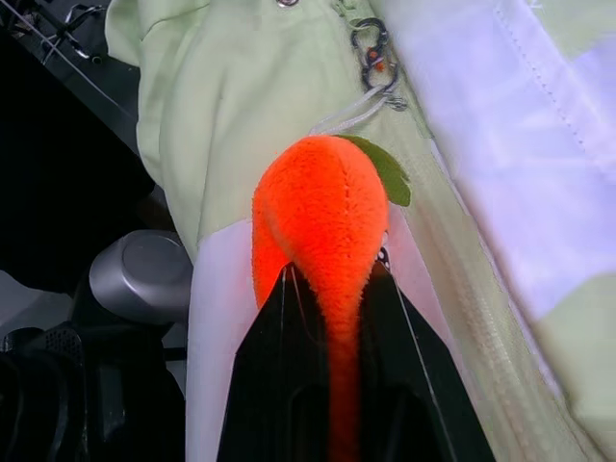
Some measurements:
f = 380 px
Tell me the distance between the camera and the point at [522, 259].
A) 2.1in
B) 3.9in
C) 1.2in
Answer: B) 3.9in
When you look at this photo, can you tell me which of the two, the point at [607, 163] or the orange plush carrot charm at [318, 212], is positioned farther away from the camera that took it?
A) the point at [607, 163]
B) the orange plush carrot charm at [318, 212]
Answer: A) the point at [607, 163]
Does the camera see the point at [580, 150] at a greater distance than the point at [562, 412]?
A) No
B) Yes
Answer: B) Yes
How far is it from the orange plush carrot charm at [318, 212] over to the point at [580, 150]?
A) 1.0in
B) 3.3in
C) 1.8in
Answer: B) 3.3in
